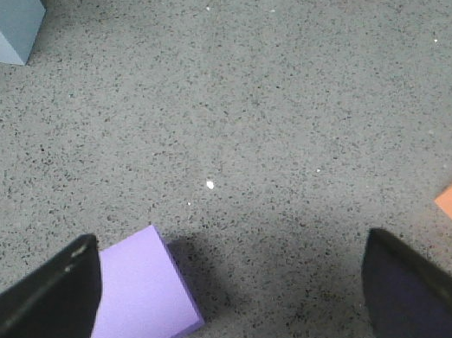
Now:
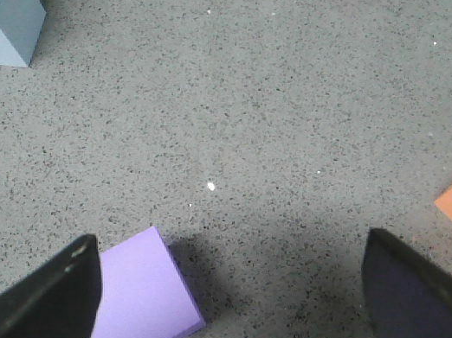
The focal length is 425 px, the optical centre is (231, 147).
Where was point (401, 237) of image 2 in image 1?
[401, 236]
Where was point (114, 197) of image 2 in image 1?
[113, 196]
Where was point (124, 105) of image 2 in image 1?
[122, 102]
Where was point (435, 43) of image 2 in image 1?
[435, 40]
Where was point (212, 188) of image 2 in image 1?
[211, 187]
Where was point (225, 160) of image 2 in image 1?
[224, 158]
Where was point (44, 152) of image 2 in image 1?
[42, 150]
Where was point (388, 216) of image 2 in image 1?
[388, 215]
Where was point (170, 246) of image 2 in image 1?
[168, 245]
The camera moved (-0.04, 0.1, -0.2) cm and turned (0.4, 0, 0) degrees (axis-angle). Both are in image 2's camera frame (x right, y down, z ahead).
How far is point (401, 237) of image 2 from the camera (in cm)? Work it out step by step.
Same point in image 1: (401, 236)
Lens distortion: small
With the camera's turn undone = (401, 236) rotated by (-0.4, 0, 0) degrees = (401, 239)
Shift in y = 239 - 237 = 2 px, too small to triangulate
Depth by eye ~ 30.9 cm
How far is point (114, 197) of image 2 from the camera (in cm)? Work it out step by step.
Same point in image 1: (113, 196)
Lens distortion: small
With the camera's turn undone = (113, 196) rotated by (-0.4, 0, 0) degrees = (113, 199)
Shift in y = 199 - 197 = 2 px, too small to triangulate
Depth by eye ~ 31.9 cm
